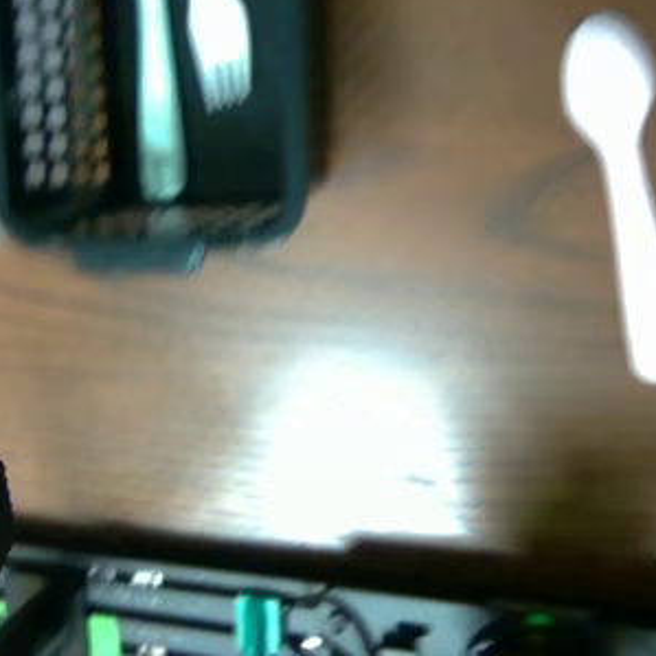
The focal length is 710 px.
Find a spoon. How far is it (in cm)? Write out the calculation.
Position in the image: (611, 64)
Edge pixels: (601, 14), (650, 383)
Apparent size = √((650 - 601)² + (383 - 14)²) = 372 px
Real size ≈ 16.2 cm
Distance = focal length · real size / apparent size = 710 · 16.2 / 372 = 30.9 cm
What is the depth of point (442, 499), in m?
0.342
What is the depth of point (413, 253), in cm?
33.2
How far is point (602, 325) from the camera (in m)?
0.316
